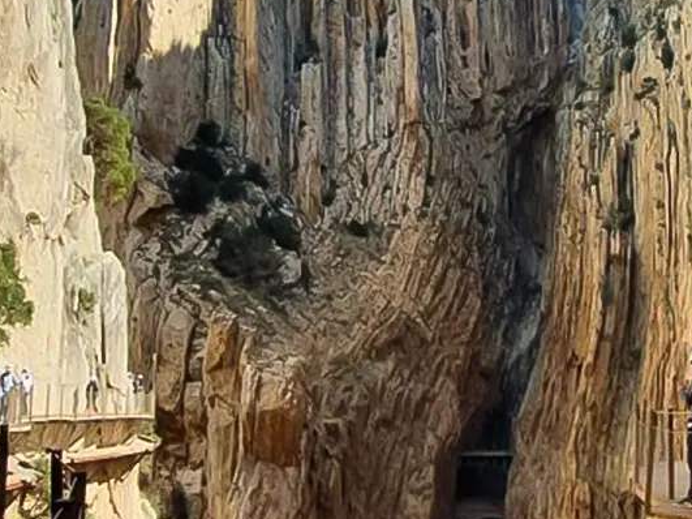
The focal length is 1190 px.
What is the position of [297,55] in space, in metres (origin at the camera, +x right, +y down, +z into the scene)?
(-1.83, -8.05, 48.01)

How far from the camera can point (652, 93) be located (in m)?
38.8

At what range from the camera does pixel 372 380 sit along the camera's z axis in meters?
41.6

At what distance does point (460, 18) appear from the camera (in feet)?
166

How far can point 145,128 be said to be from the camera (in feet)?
144

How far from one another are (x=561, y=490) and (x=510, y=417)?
10605mm

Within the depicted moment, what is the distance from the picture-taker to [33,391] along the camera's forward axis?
25.2 m

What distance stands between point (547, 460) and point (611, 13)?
1799 centimetres

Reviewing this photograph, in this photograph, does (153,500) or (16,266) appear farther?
(153,500)

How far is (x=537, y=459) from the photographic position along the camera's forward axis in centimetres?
4093

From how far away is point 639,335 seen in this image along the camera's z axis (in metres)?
38.1

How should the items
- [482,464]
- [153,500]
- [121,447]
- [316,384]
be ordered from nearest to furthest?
[121,447] → [153,500] → [316,384] → [482,464]

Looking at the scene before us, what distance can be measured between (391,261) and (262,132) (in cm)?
694

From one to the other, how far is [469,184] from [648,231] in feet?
40.2

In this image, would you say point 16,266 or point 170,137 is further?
point 170,137

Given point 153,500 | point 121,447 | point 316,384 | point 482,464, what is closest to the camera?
point 121,447

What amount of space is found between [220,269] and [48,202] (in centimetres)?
1273

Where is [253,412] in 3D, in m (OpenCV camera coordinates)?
(-2.69, 4.55, 36.08)

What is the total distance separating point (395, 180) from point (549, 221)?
750 centimetres

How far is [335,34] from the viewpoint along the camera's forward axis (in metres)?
48.3

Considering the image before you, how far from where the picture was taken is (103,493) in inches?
909

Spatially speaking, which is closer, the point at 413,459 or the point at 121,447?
the point at 121,447

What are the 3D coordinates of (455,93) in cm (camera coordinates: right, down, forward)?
(456, -690, 4954)
